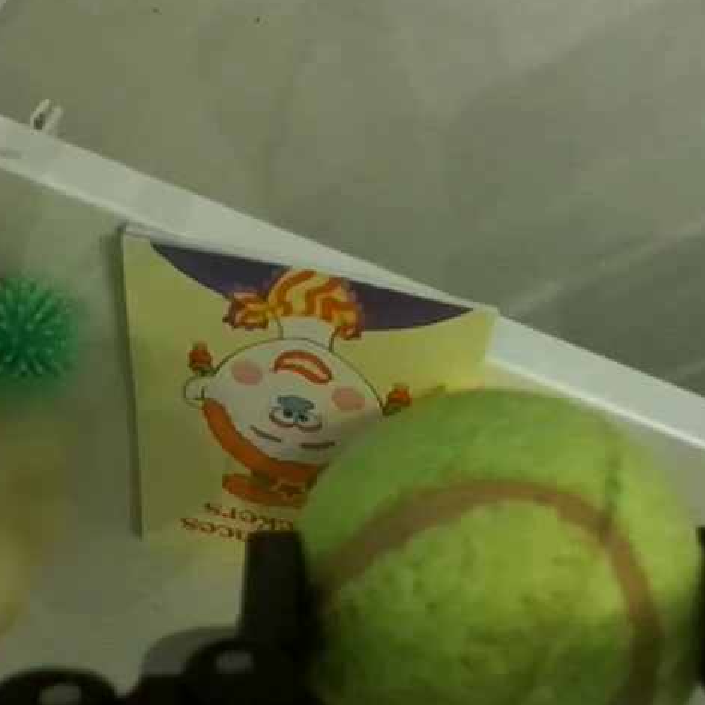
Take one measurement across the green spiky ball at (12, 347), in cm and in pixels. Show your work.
Physical size ≈ 3.3 cm
Edges: (12, 276), (12, 392)
Size in the image = 392 - 276 = 116 px
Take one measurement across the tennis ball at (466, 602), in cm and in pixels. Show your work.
Physical size ≈ 5.4 cm
Edges: (319, 612), (701, 587)
Size in the image = √((701 - 319)² + (612 - 587)²) = 383 px
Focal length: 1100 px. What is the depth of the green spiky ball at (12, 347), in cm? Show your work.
Distance from the camera = focal length × physical size / size in the image = 1100 × 3.3 / 116 = 31.3 cm
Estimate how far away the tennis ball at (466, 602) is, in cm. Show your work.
Distance from the camera = focal length × physical size / size in the image = 1100 × 5.4 / 383 = 15.5 cm
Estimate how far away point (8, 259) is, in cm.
31.7
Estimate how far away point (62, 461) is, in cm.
35.6
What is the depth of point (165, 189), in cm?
30.5
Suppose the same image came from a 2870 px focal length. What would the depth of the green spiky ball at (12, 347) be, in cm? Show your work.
Distance from the camera = focal length × physical size / size in the image = 2870 × 3.3 / 116 = 81.6 cm
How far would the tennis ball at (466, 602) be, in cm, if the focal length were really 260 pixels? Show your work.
Distance from the camera = focal length × physical size / size in the image = 260 × 5.4 / 383 = 3.7 cm
